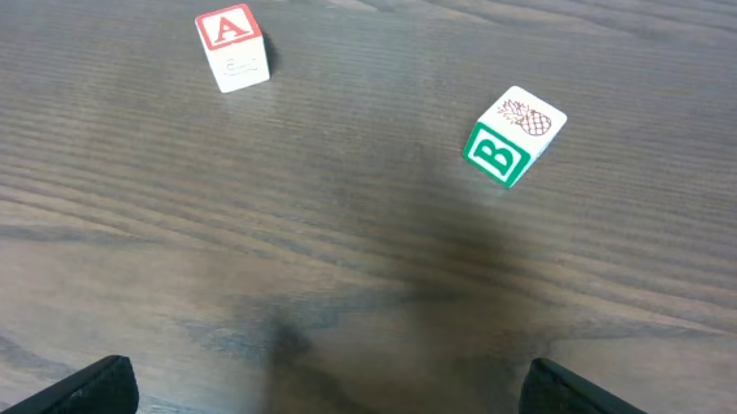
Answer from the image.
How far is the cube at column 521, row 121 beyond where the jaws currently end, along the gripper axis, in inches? ~4.9 in.
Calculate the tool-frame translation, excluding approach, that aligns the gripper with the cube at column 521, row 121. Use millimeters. Right: 91 mm and up: 32 mm.
